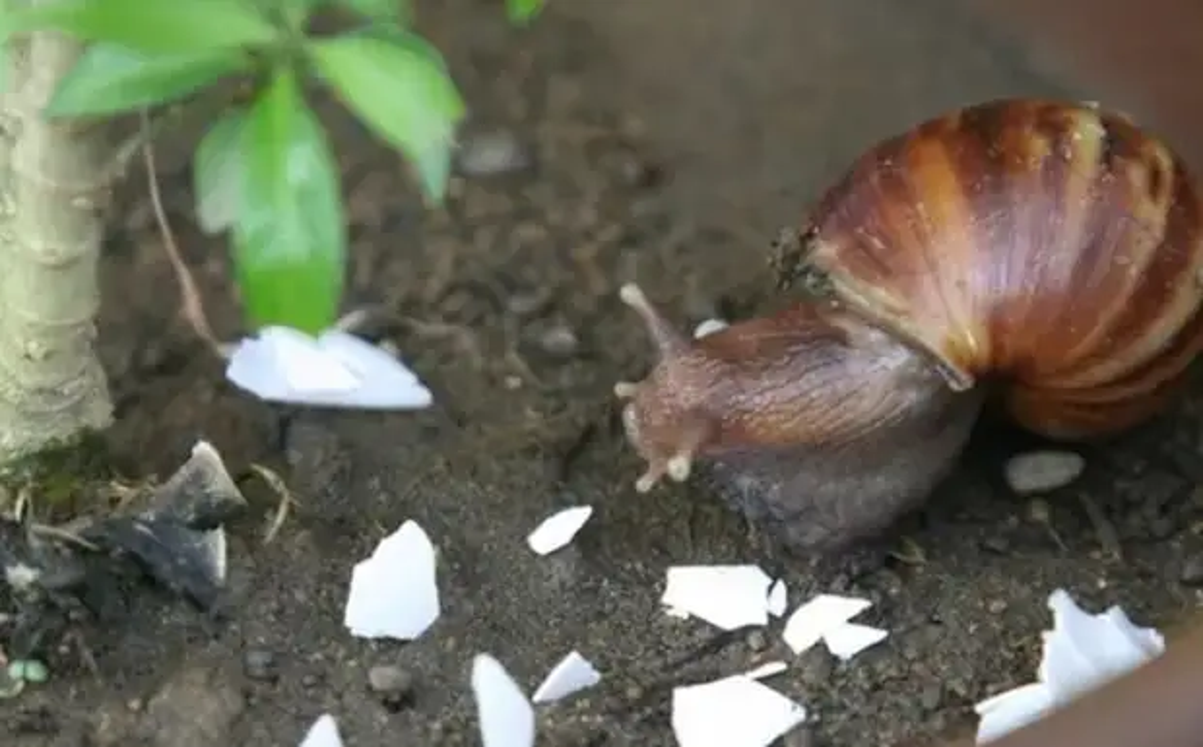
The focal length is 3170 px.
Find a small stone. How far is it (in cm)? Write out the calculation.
Location: (1042, 470)
Edge pixels: (1006, 476), (1085, 464)
Size in the image = sqrt((1085 - 1006)^2 + (476 - 464)^2) = 80 px
Physical size: about 1.3 cm
Depth = focal length * physical size / size in the image = 3170 * 1.3 / 80 = 51.5 cm
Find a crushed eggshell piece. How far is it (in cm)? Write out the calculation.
Location: (323, 371)
Edge pixels: (229, 357), (429, 390)
Size in the image = sqrt((429 - 229)^2 + (390 - 357)^2) = 203 px
Physical size: about 3.3 cm
Depth = focal length * physical size / size in the image = 3170 * 3.3 / 203 = 51.5 cm
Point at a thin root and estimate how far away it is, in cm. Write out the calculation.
Location: (175, 257)
Edge pixels: (142, 111), (222, 357)
Size in the image = sqrt((222 - 142)^2 + (357 - 111)^2) = 259 px
Physical size: about 3.9 cm
Depth = focal length * physical size / size in the image = 3170 * 3.9 / 259 = 47.7 cm
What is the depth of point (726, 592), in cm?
48.5
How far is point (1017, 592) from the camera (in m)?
0.486
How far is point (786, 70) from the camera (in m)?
0.600
